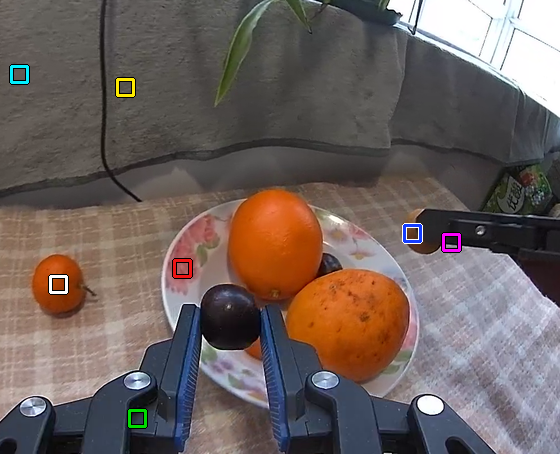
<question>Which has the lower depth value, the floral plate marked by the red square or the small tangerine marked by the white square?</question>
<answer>Closer: the small tangerine</answer>
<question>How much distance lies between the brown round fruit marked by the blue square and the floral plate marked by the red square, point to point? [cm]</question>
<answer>It's about 14.4 centimetres.</answer>
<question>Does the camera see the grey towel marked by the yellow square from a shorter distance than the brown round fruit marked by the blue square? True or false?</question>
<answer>False</answer>
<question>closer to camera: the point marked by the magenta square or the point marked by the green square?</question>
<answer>The point marked by the green square is nearer.</answer>
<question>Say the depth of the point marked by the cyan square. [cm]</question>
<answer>The camera is 18.6 centimetres from the point marked by the cyan square.</answer>
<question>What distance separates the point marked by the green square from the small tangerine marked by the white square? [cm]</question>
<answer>Around 14.9 centimetres.</answer>
